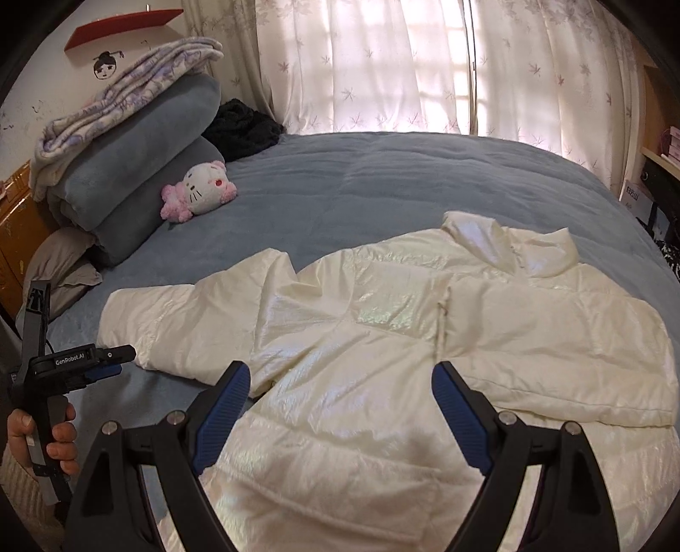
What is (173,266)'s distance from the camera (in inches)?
18.07

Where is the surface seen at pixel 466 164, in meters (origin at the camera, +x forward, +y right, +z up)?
(0.610, 0.354, 0.363)

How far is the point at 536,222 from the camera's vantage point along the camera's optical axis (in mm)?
408

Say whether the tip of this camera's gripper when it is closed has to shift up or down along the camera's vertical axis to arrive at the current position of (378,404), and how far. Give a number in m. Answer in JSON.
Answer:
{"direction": "down", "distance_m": 0.057}

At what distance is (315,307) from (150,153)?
0.65m

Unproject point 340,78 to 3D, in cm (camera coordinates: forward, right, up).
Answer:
(92.1, -0.4, 100.7)

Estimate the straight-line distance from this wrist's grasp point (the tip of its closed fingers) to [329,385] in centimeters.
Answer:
10.0

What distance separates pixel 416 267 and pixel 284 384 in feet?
0.66

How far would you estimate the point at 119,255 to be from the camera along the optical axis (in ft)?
1.75

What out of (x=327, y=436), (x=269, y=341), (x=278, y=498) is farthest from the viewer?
(x=269, y=341)

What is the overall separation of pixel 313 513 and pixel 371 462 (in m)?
0.06

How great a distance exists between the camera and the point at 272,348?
0.775 ft

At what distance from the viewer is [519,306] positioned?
0.745ft

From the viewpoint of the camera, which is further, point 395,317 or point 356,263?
point 356,263

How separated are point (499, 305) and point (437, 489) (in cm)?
18.5

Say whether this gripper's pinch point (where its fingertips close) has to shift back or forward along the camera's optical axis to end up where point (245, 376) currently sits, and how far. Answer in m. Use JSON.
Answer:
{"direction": "back", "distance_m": 0.022}

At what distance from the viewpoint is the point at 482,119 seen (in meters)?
0.88

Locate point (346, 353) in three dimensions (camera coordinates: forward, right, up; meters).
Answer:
(0.241, 0.005, -0.057)

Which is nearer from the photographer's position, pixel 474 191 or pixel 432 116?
pixel 474 191

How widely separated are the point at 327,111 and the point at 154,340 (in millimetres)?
1268

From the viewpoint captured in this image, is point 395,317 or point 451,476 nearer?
point 451,476

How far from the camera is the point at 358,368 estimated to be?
0.752ft

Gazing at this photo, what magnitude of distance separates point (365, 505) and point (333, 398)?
0.10m

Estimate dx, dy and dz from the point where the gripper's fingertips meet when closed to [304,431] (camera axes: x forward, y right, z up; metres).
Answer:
(0.060, -0.031, -0.077)

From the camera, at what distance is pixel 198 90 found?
52.7 cm

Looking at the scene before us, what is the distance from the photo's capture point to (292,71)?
926 mm

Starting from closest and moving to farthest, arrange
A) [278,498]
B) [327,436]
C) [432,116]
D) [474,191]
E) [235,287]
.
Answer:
[278,498], [327,436], [235,287], [474,191], [432,116]
